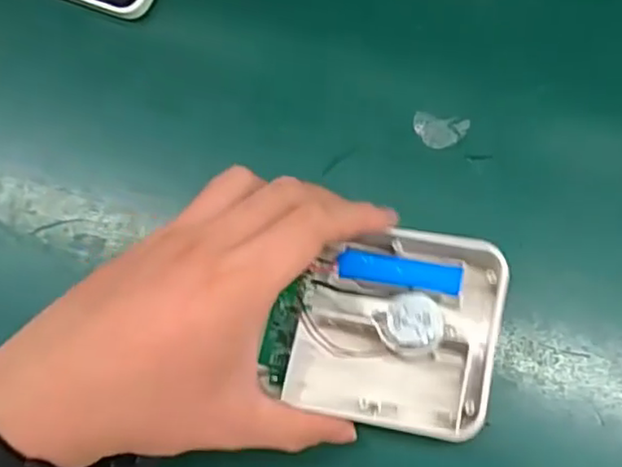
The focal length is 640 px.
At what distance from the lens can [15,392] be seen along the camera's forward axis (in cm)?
28.1

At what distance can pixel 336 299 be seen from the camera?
0.36 m

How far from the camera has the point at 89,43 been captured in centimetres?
45.6

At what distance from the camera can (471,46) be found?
398 mm

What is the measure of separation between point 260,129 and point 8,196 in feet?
0.51

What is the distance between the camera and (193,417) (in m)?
0.29

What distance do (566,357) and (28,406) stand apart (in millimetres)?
257

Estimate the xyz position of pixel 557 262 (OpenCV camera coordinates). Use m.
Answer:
(0.143, 0.017, 0.348)

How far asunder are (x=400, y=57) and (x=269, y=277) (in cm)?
19.2

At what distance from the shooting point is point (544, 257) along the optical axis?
350mm

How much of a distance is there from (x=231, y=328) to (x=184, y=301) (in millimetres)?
23

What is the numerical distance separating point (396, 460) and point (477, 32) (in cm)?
26.7

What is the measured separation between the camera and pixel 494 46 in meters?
0.39

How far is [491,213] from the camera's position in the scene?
1.193 feet

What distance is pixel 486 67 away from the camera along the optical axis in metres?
0.39

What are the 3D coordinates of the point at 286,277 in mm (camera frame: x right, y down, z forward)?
(-9, 20, 296)

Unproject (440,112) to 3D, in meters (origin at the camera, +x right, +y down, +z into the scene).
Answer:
(0.083, -0.075, 0.390)
